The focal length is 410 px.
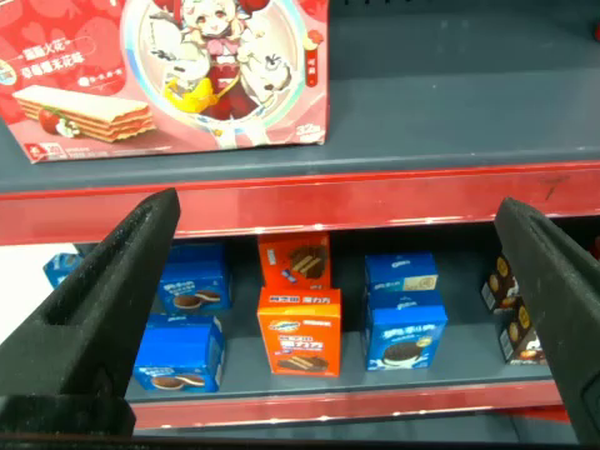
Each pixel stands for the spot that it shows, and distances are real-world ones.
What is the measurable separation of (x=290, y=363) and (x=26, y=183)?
0.409 meters

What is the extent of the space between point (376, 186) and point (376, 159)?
0.066ft

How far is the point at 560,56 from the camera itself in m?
0.408

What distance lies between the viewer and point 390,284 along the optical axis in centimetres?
56.6

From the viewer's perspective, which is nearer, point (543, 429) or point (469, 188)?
point (469, 188)

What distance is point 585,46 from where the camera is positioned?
42.2 cm

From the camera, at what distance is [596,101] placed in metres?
0.348

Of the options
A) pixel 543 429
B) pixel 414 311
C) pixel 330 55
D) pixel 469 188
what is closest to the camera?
pixel 469 188

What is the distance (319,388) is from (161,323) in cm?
24.4

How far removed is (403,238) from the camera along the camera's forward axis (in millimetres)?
773

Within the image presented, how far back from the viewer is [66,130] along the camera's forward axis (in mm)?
294

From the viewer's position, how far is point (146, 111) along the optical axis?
283 mm

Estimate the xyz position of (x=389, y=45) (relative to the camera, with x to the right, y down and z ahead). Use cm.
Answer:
(9.2, -18.7, 43.6)

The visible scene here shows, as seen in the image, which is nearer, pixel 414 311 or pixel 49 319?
pixel 49 319

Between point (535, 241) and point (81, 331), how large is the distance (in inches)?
4.19

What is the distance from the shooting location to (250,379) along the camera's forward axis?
0.618m

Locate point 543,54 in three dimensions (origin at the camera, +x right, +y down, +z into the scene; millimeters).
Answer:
(241, -169, 414)

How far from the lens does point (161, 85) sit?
270mm

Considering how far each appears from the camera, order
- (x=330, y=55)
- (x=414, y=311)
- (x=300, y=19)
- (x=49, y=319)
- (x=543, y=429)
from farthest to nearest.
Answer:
1. (x=543, y=429)
2. (x=414, y=311)
3. (x=330, y=55)
4. (x=300, y=19)
5. (x=49, y=319)

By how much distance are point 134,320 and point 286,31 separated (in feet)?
0.669

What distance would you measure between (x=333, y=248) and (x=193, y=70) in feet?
1.755

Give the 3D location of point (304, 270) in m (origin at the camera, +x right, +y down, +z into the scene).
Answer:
(0.005, 0.069, 0.618)

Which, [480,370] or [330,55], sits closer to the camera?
[330,55]
